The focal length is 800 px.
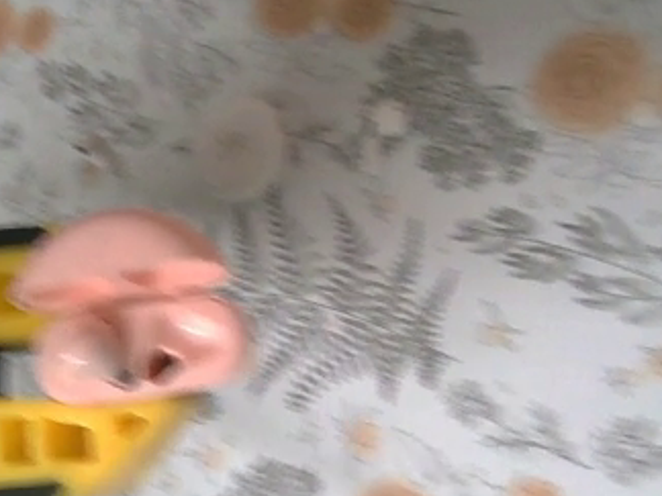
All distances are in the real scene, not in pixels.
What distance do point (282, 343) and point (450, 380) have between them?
80 mm

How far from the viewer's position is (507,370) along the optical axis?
0.318 meters

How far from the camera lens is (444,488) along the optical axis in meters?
0.321

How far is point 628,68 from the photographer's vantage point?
0.319m

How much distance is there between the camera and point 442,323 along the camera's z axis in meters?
0.333

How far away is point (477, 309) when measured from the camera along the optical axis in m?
0.328

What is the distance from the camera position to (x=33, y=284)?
16.1 centimetres

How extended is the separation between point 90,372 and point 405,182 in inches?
8.20

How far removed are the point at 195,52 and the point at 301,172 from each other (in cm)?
9.6

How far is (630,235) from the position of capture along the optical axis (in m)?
0.308

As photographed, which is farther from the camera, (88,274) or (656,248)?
(656,248)

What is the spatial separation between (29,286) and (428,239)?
209 millimetres

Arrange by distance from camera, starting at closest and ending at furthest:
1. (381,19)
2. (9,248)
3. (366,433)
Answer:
(9,248)
(366,433)
(381,19)

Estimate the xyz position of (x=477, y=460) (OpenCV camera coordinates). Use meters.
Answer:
(0.057, 0.084, 0.317)

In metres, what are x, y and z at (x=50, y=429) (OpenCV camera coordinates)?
(-0.064, 0.041, 0.174)

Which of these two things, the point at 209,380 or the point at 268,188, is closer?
the point at 209,380

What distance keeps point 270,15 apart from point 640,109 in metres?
0.177

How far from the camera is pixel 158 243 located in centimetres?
16.1

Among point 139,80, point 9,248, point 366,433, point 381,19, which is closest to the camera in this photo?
point 9,248

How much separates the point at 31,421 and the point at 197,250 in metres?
0.058

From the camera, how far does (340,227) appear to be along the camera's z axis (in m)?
0.361

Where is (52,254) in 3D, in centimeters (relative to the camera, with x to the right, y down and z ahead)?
(-5.8, 0.1, 16.1)

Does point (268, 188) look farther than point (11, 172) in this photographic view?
No
